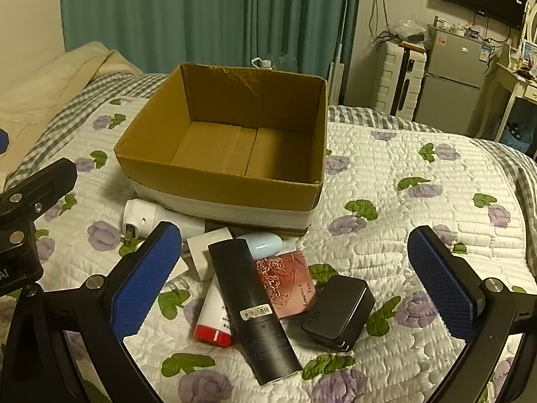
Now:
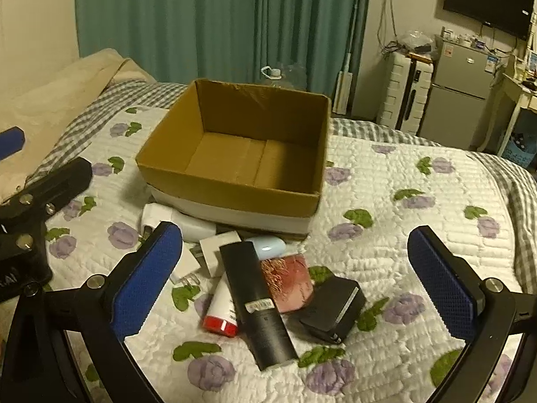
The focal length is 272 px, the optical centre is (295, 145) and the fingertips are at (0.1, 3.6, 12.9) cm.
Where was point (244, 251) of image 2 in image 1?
[236, 250]
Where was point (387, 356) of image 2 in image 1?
[403, 364]
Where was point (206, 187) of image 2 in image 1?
[193, 180]
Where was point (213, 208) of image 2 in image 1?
[201, 202]
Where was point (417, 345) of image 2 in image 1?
[437, 350]
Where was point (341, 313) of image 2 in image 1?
[348, 316]
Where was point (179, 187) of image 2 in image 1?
[163, 180]
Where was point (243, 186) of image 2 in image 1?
[234, 176]
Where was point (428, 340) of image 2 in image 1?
[450, 344]
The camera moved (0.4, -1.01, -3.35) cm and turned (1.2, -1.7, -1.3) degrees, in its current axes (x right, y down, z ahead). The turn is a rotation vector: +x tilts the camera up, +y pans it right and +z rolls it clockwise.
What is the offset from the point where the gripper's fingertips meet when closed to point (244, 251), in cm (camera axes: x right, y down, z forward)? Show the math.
Match in image 1: (236, 250)
Lens distortion: small
Corrected for the turn = (236, 250) rotated by (-1.2, 1.7, 1.3) degrees = (242, 255)
Disparity in y = 255 - 251 = 4 px, too small to triangulate
Depth ≈ 28.0 cm
Right of the camera ≈ -5.6 cm
Down from the camera ≈ 11.6 cm
Offset = (right, down, depth) - fingertips = (-5.6, 11.6, 28.0) - (0.1, 3.6, 12.9) = (-5.7, 8.0, 15.1) cm
Between the fingers? no
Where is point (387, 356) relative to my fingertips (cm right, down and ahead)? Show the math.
Match in image 1: (403, 364)
Lens distortion: too large to triangulate
Depth ≈ 17.8 cm
Right of the camera ≈ 8.2 cm
Down from the camera ≈ 18.7 cm
Offset = (right, down, depth) - fingertips = (8.2, 18.7, 17.8) - (0.1, 3.6, 12.9) = (8.1, 15.1, 4.9) cm
Between the fingers? no
